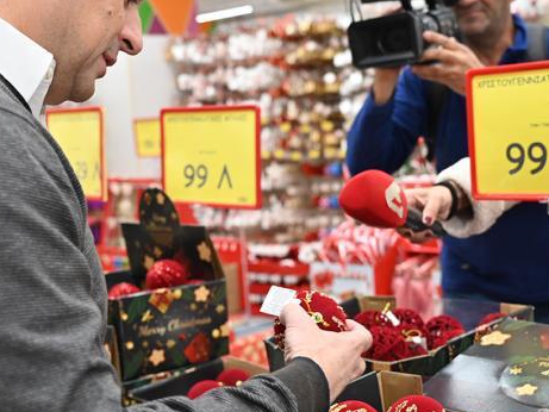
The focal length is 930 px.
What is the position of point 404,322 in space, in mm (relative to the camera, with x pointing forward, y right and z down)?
(1529, 216, 193)

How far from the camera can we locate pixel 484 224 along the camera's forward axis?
6.31 feet

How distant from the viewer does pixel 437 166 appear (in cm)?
229

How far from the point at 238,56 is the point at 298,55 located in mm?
600

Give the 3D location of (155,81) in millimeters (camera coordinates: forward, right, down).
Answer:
(7079, -894, -940)

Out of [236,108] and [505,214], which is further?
[236,108]

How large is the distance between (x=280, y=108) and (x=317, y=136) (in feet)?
1.17

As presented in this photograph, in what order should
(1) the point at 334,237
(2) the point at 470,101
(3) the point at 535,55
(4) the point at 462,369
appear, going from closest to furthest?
(4) the point at 462,369 < (2) the point at 470,101 < (3) the point at 535,55 < (1) the point at 334,237

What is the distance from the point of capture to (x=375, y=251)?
3.99 metres

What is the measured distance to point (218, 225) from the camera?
24.1 ft

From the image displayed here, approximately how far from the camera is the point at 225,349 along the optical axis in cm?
206

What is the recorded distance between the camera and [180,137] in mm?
2618

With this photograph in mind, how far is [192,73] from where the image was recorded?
7293mm

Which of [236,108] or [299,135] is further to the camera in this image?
[299,135]

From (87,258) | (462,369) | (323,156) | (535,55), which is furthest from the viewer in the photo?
(323,156)

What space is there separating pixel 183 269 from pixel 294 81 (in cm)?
461

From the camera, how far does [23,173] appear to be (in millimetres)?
770

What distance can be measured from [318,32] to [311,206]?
142cm

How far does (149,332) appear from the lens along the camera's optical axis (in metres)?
1.91

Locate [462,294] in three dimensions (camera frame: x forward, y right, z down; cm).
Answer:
(219, 45, 21)

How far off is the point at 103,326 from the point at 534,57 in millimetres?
1556

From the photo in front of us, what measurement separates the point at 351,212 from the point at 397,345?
1.04 ft

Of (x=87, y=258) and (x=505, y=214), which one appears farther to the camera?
(x=505, y=214)
